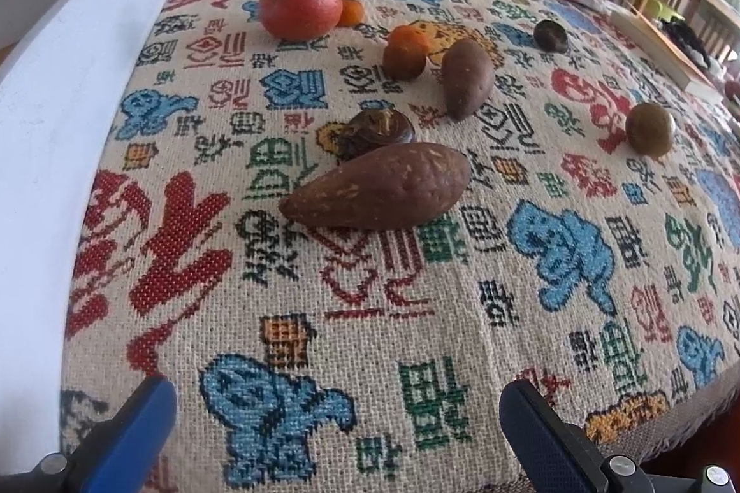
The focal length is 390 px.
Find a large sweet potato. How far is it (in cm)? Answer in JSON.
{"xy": [395, 186], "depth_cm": 16.2}
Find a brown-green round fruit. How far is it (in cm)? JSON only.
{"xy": [650, 123], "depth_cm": 22.5}
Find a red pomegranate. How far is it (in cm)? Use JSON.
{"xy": [299, 3], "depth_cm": 23.6}
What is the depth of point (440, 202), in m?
0.170
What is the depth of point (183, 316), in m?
0.163
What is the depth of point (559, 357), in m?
0.160
